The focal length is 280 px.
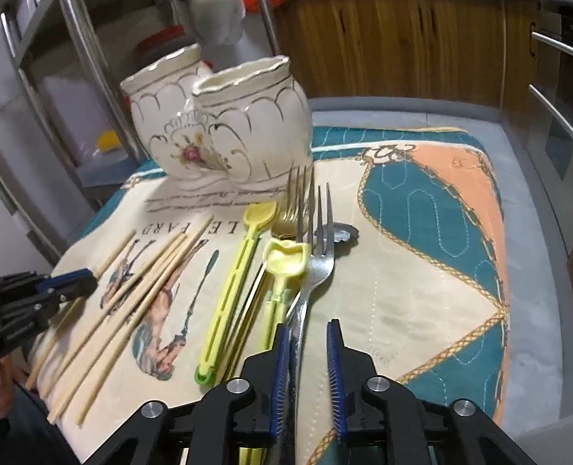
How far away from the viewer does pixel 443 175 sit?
19.5cm

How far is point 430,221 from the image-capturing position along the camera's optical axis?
0.17 m

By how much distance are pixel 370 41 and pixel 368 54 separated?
0.08 metres

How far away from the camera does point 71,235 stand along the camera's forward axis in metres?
0.60

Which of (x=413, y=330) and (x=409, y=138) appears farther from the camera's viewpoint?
(x=409, y=138)

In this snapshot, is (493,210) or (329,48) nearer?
(493,210)

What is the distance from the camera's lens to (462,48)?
3.251 ft

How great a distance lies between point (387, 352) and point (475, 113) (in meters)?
1.64

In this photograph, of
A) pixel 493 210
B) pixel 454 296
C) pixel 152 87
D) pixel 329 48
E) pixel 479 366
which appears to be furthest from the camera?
pixel 329 48

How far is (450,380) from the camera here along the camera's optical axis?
0.10 metres

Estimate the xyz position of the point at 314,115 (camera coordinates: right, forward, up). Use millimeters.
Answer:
(158, 1611, 716)

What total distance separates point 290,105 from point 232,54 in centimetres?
113.9

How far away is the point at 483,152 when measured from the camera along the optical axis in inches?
8.31

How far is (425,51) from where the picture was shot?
1.11 metres

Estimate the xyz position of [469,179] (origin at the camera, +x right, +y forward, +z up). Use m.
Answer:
(0.140, 0.184, 0.045)

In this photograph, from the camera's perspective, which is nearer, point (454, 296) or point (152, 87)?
point (454, 296)

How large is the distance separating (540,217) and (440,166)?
884mm

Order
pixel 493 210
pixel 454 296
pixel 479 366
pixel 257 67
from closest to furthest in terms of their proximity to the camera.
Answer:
pixel 479 366 → pixel 454 296 → pixel 493 210 → pixel 257 67

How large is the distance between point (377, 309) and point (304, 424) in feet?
0.22

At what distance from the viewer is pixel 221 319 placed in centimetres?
14.8

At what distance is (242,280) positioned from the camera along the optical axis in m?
0.17

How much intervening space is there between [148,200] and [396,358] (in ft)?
0.95

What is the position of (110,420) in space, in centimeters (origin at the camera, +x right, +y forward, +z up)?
(-11.4, 12.1, -11.1)
